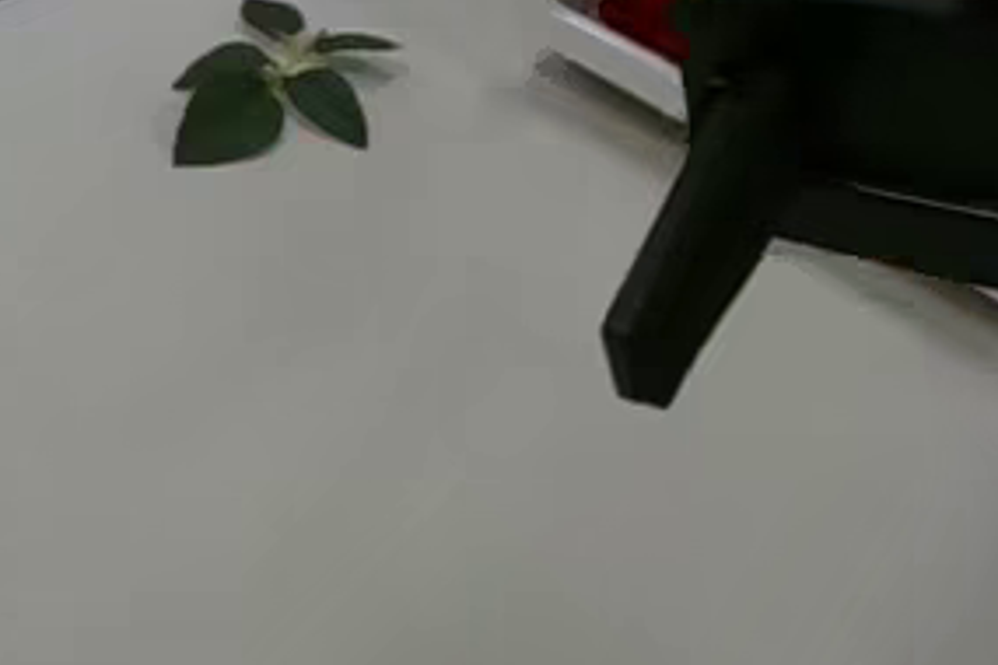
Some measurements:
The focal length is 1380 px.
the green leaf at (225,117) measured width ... 4.8 centimetres.
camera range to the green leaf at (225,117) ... 64.1 centimetres.
